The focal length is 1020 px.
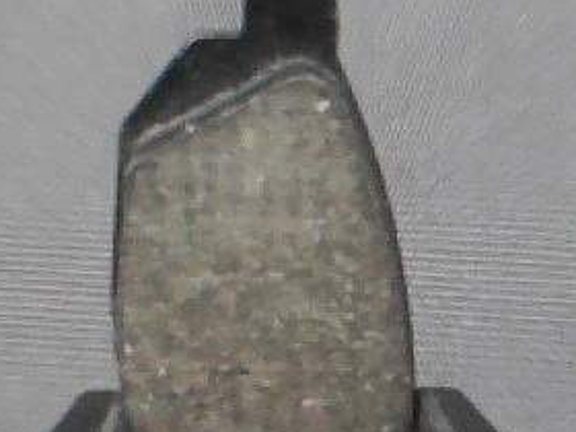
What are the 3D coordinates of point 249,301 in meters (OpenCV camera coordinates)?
(-0.004, 0.010, 0.117)

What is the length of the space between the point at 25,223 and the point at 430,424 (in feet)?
0.65

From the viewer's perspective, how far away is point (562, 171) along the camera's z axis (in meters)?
0.28

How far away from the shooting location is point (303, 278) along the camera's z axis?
11.7 centimetres

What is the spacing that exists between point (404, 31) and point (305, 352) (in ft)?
0.63

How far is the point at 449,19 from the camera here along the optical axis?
11.60 inches

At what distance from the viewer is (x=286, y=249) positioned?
0.12 meters

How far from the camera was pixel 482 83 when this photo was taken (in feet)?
0.95

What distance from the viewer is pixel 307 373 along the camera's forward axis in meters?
0.12

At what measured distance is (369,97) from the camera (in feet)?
0.95

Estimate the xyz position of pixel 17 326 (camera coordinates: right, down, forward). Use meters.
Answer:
(-0.075, 0.030, 0.280)

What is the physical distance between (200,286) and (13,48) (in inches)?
8.00

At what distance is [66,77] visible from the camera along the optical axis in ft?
0.97

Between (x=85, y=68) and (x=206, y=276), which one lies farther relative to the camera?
(x=85, y=68)

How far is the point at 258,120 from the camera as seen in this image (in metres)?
0.12

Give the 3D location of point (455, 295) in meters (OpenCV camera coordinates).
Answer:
(0.045, 0.021, 0.276)

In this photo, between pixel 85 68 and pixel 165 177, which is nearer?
pixel 165 177

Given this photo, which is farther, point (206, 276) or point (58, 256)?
point (58, 256)

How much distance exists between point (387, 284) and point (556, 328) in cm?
16.8

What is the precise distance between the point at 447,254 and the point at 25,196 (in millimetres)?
120

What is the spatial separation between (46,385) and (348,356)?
0.18 meters
